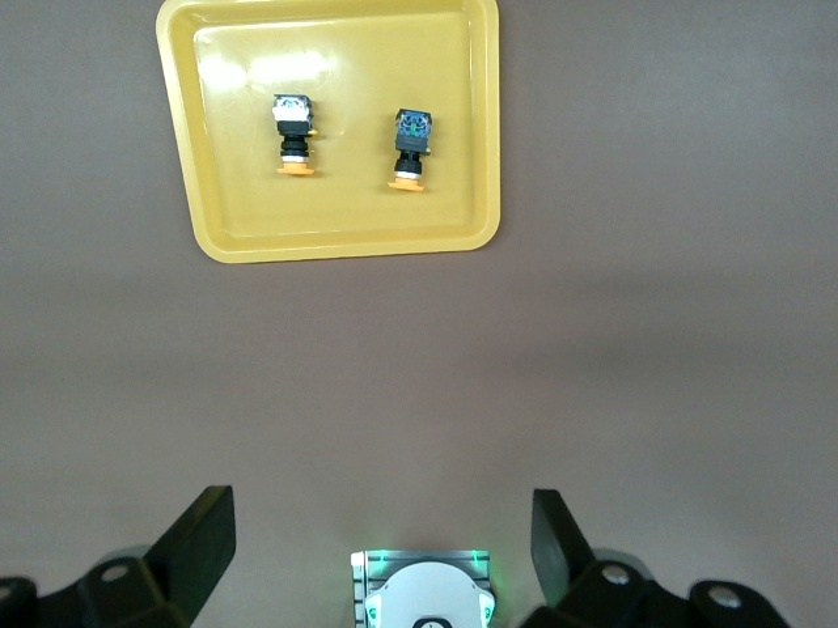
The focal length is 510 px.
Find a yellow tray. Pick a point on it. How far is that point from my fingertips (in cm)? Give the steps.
Where the fingertips would meet: pixel (388, 500), depth ≈ 16.4 cm
Yellow tray: pixel (368, 59), depth ≈ 52.6 cm
Forward = object depth - fingertip depth = 52.6 - 16.4 = 36.2 cm
Right of the fingertips ≈ -4.5 cm
Down from the fingertips ≈ -32.8 cm
Distance = √(forward² + right² + down²) = √(36.2² + (-4.5)² + (-32.8)²) = 49.1 cm
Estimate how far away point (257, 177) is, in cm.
56.1
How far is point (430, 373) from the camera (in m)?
0.632
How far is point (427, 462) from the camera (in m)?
0.671
